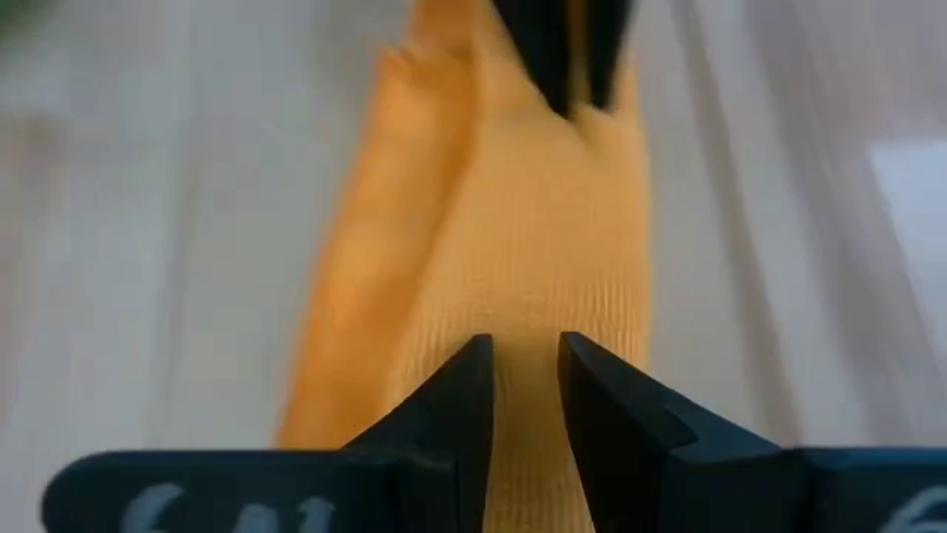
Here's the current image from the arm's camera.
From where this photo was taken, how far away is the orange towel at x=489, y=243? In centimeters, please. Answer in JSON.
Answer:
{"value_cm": 12.9}
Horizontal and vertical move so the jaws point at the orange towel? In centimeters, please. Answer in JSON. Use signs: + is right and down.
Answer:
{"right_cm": -0.7, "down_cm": -1.8}
